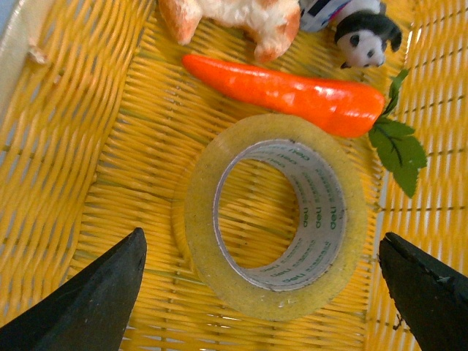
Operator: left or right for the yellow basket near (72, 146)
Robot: left
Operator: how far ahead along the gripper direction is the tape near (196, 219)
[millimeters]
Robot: 33 mm
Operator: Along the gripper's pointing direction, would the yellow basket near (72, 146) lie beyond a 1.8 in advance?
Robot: yes
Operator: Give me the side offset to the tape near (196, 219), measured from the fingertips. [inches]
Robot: left by 1.0 in
